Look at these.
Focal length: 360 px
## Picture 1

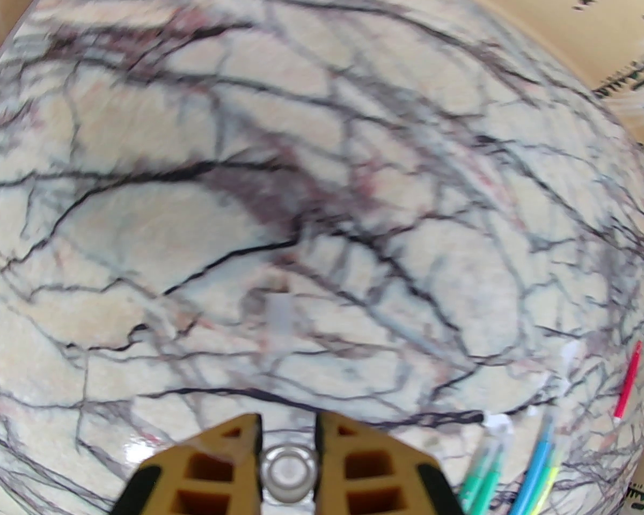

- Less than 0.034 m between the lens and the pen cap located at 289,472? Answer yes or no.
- No.
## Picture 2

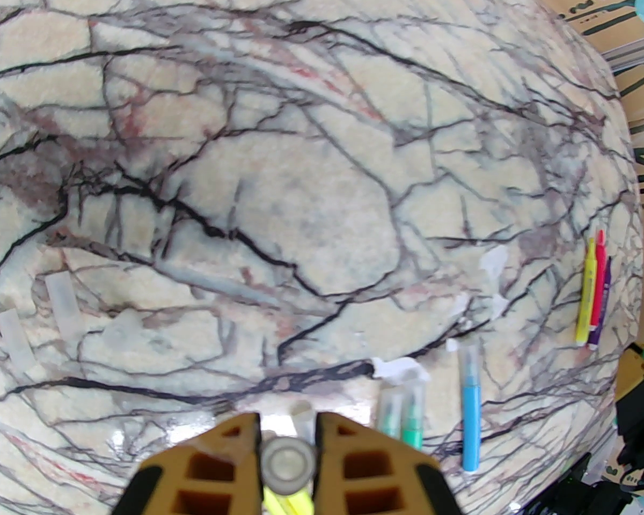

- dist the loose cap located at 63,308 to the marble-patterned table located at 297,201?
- 0.147 m.
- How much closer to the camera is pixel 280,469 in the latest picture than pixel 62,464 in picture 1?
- 0.093 m.
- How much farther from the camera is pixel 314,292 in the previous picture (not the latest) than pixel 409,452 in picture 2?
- 0.152 m.
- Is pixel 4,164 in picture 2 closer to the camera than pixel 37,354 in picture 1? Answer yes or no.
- Yes.
